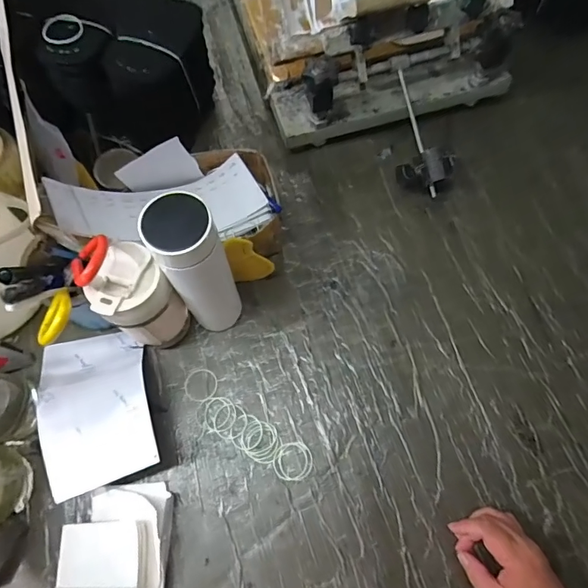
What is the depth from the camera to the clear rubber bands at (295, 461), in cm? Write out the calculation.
Opposite edges: (272, 462), (313, 462)
Actual size parallel to the image plane ≈ 5.0 cm
Size in the image = 313 - 272 = 41 px
Focal length ≈ 430 px
Distance from the camera = focal length * actual size / size in the image = 430 * 5.0 / 41 = 52.4 cm
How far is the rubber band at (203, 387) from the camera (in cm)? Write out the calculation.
Opposite edges: (201, 368), (201, 402)
Actual size parallel to the image plane ≈ 4.4 cm
Size in the image = 402 - 368 = 34 px
Distance from the camera = focal length * actual size / size in the image = 430 * 4.4 / 34 = 55.6 cm
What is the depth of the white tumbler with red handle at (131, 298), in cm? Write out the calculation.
Opposite edges: (91, 237), (166, 348)
Actual size parallel to the image plane ≈ 15.3 cm
Size in the image = sqrt((166 - 91)^2 + (348 - 237)^2) = 134 px
Distance from the camera = focal length * actual size / size in the image = 430 * 15.3 / 134 = 49.1 cm
